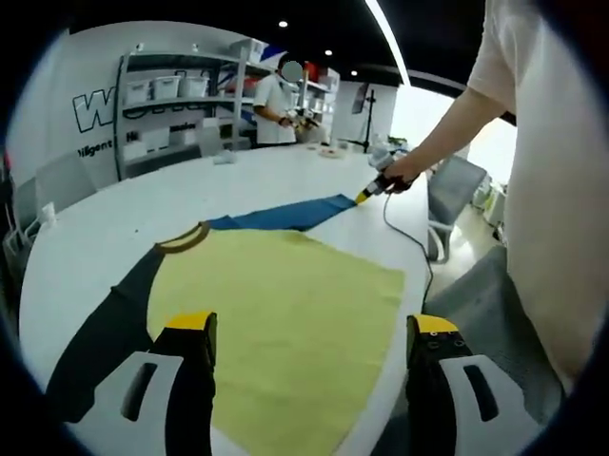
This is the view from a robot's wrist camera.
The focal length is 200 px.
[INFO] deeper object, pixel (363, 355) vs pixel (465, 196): pixel (465, 196)
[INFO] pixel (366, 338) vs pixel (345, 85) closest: pixel (366, 338)
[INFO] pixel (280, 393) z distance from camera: 16.0 cm
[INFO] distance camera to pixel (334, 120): 480.9 cm
